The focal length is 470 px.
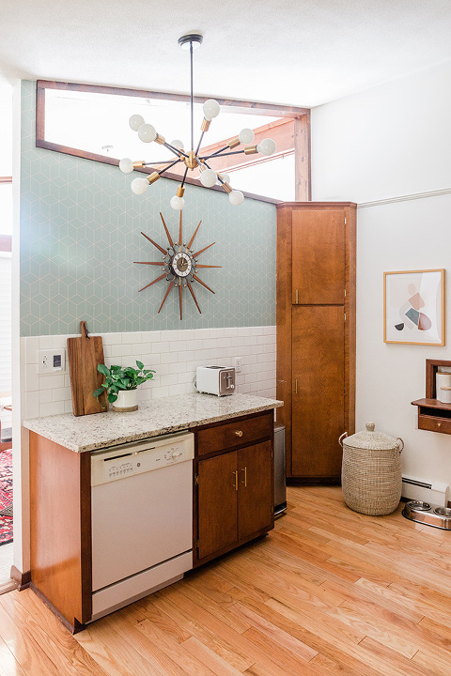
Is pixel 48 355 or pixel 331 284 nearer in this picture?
pixel 48 355

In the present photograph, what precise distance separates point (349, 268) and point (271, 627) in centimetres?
264

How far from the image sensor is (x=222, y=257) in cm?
356

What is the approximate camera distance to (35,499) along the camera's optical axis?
2.48 meters

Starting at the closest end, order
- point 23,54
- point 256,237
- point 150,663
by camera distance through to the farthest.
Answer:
point 150,663 → point 23,54 → point 256,237

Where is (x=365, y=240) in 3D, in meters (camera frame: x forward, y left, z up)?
(3.81, -1.14, 0.79)

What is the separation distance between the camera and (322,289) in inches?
151

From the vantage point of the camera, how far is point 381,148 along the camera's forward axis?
3.70 metres

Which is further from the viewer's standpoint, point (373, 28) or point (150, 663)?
point (373, 28)

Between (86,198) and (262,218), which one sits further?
(262,218)

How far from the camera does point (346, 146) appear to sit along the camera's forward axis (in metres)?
3.90

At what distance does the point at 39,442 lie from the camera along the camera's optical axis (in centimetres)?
241

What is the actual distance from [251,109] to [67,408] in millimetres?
2677

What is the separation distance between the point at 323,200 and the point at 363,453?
2159 mm

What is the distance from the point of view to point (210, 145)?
13.6 feet

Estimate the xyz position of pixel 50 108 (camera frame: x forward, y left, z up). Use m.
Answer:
(2.89, 1.08, 1.42)

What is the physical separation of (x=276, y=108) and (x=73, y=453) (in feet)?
10.4

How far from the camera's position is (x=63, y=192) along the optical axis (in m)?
2.64

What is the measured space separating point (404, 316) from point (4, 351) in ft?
15.0

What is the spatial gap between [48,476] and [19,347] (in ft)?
2.28

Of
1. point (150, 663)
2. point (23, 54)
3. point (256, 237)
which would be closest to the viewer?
point (150, 663)

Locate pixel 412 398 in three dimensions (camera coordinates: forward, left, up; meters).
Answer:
(3.60, -1.44, -0.47)

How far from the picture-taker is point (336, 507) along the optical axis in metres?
3.49
